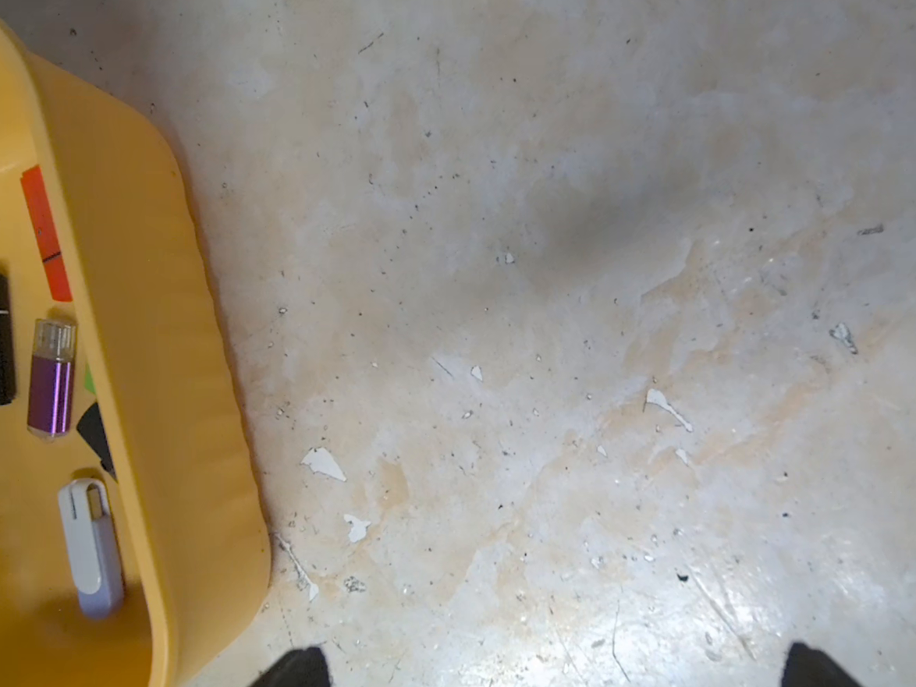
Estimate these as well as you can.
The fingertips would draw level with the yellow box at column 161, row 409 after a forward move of nine centimetres.
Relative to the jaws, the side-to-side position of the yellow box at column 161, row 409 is thirteen centimetres to the left.
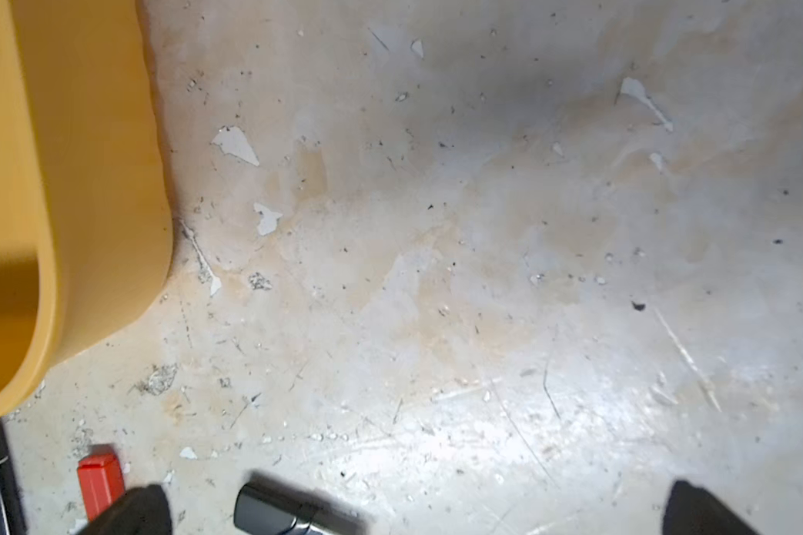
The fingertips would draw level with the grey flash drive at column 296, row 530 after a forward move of seven centimetres.
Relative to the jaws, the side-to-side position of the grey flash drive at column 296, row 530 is four centimetres to the left.
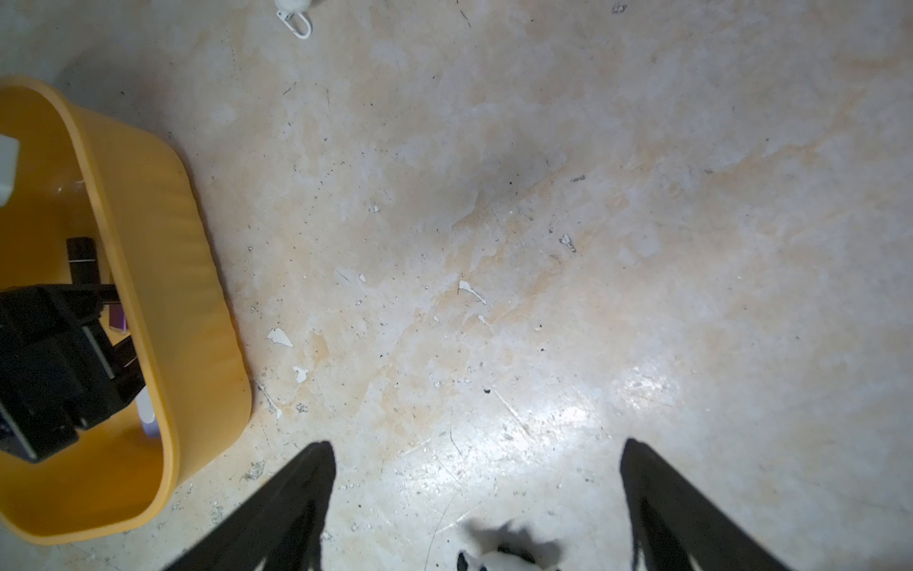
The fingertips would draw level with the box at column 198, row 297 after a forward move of twelve centimetres.
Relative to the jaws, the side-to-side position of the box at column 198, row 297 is seventeen centimetres to the left.
